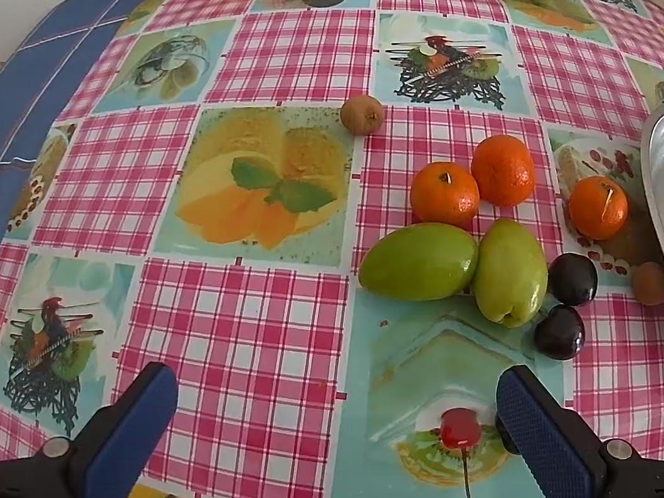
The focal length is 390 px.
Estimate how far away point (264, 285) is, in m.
0.199
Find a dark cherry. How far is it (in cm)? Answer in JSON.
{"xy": [572, 279], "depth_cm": 16.5}
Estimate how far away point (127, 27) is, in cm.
33.5
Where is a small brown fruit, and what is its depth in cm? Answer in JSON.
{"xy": [363, 115], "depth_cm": 21.7}
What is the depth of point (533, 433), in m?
0.081
